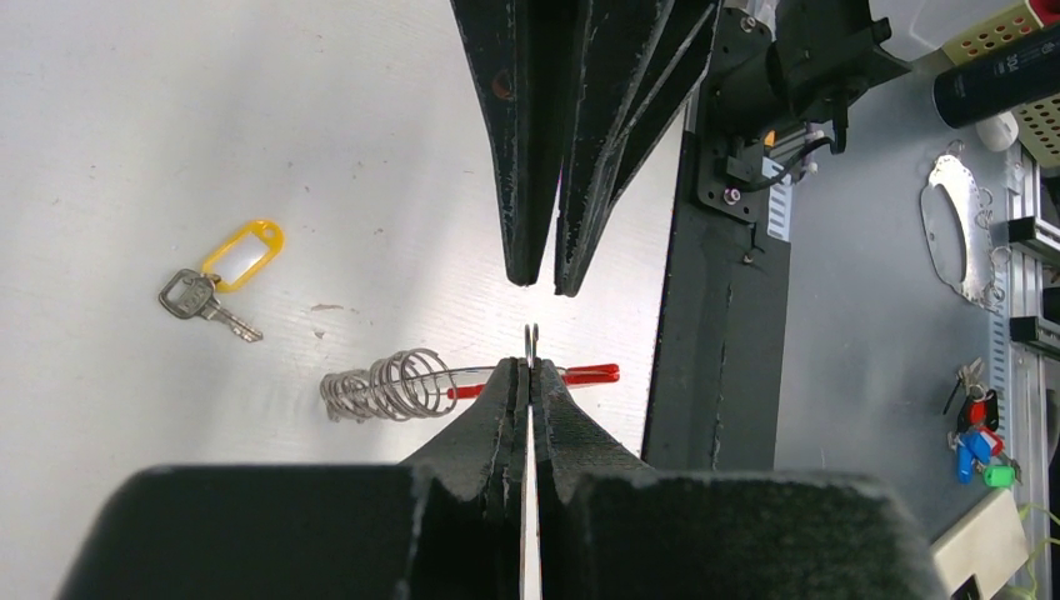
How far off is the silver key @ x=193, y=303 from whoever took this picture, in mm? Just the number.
286
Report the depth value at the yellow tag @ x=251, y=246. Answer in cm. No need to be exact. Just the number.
30
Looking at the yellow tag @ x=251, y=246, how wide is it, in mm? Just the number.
24
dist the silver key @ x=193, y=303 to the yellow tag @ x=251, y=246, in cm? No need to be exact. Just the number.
4
